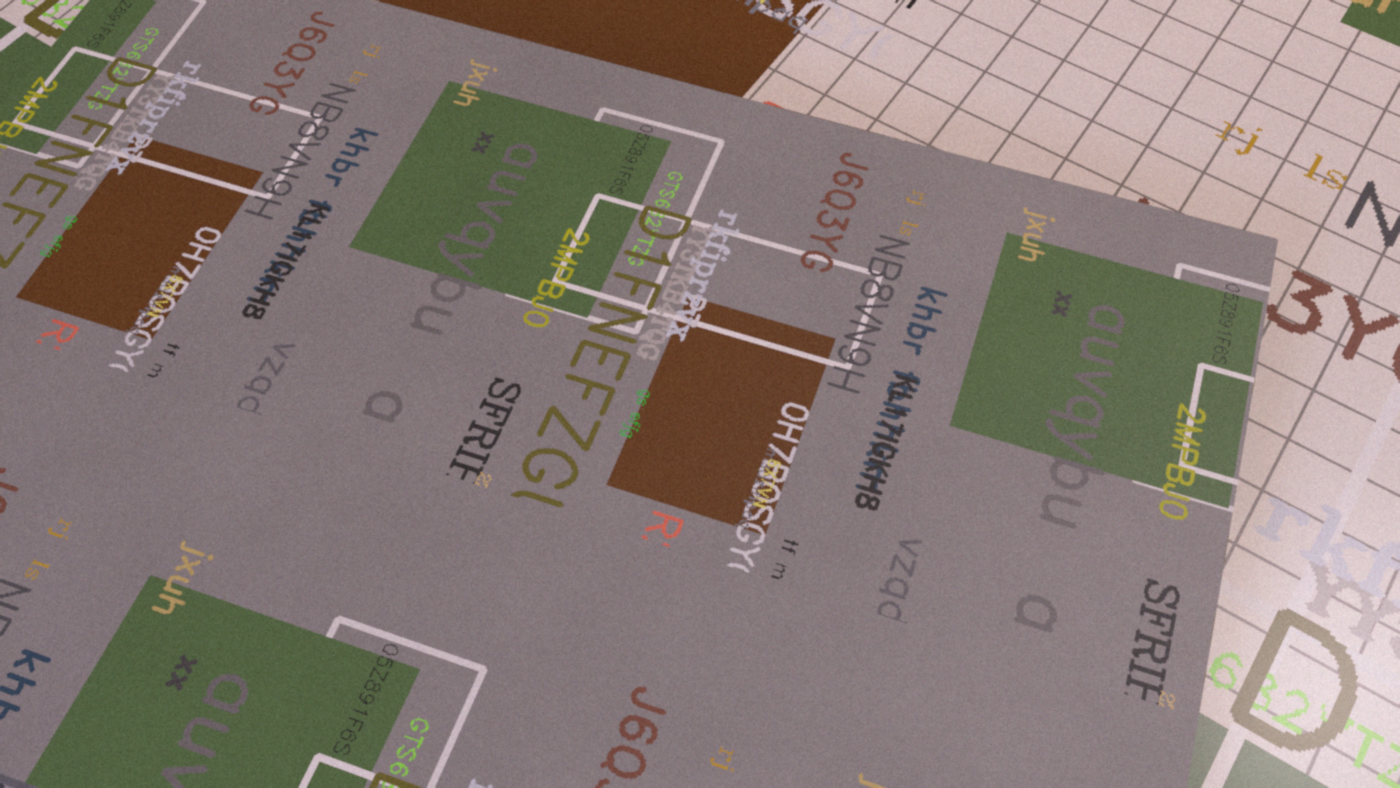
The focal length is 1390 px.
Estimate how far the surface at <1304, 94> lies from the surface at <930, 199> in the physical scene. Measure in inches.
It comes to 3.3 in.

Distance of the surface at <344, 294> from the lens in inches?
Roughly 8.8 in from the viewpoint.

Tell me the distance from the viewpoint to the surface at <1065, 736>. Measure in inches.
About 7.4 in from the camera.

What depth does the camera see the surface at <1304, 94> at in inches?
The depth is 10.3 in.

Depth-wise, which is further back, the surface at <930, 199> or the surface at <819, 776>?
The surface at <930, 199> is the more distant one.

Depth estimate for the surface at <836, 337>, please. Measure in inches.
About 8.7 in from the camera.

